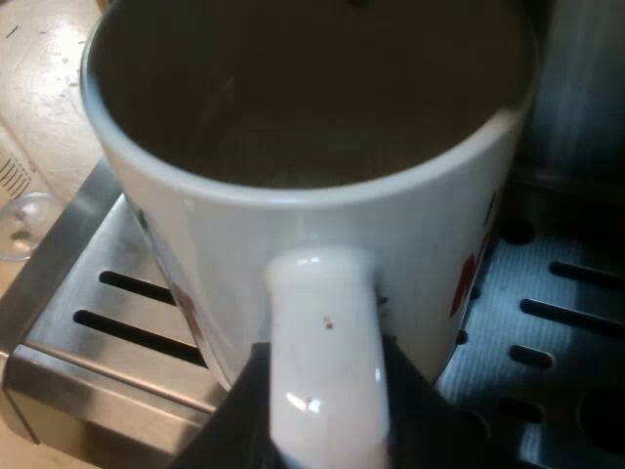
Operator: Let me know the depth of the point at column 185, row 122. (Unit: inches)
Robot: 5.6 inches
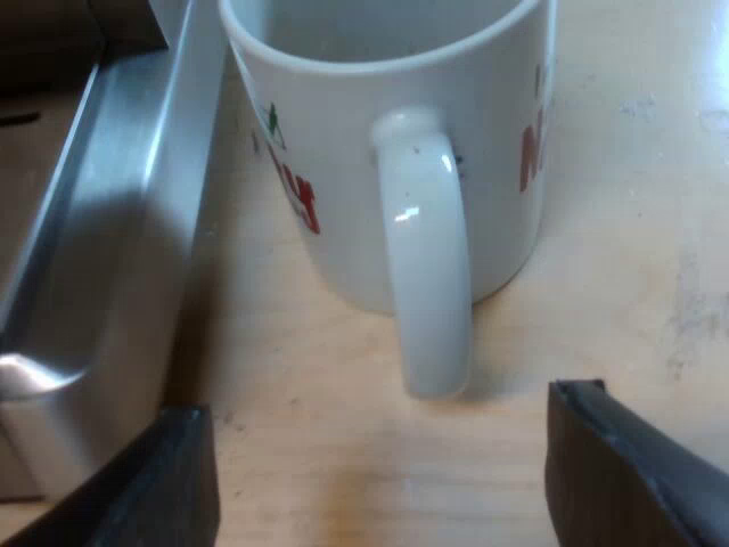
Operator: Let me know the depth of the point at column 146, row 161. (Unit: inches)
Robot: 7.9 inches
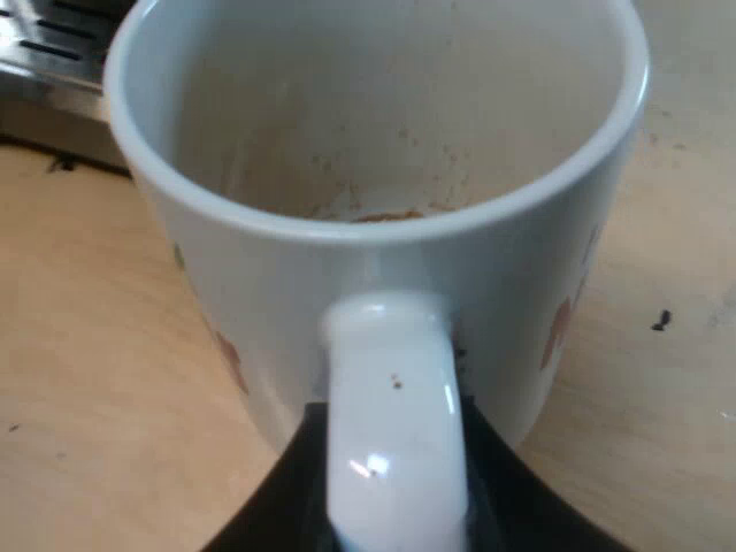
Operator: Let me know the depth of the point at column 296, row 329. (Unit: inches)
Robot: 4.2 inches
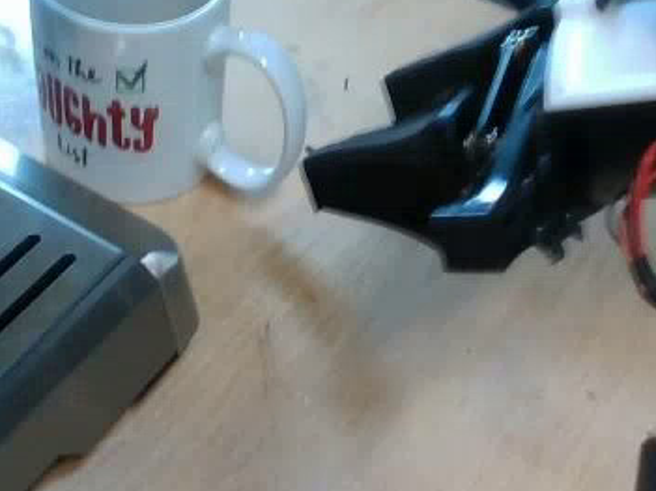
Operator: Let me know the depth of the point at column 430, row 294. (Unit: inches)
Robot: 18.7 inches
